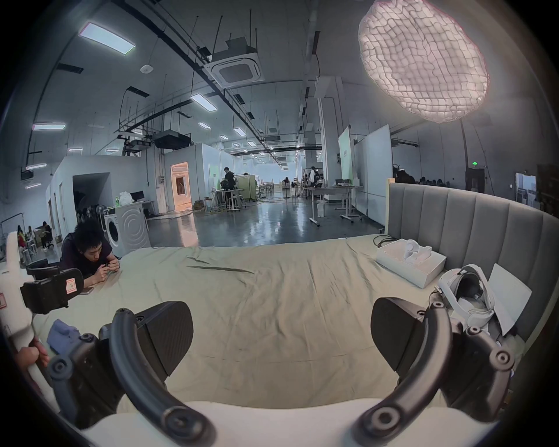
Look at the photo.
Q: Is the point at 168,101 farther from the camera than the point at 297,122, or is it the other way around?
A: The point at 297,122
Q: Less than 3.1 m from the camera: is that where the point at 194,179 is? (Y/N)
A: N
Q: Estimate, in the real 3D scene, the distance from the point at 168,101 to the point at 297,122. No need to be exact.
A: 5.6 m
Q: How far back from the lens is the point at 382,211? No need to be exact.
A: 2.6 m
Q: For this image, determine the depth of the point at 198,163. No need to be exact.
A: 6.4 m
